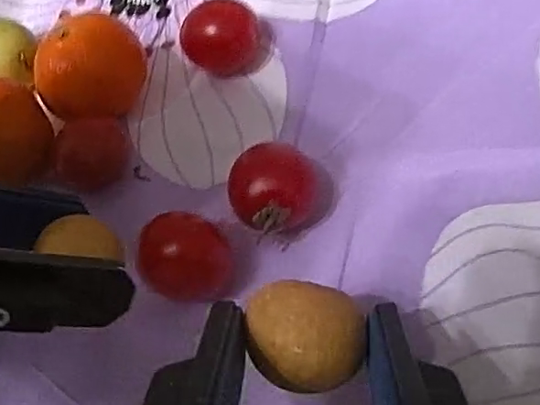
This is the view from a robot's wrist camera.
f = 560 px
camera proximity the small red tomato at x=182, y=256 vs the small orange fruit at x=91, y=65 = small red tomato
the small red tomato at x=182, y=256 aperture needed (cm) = 2.6
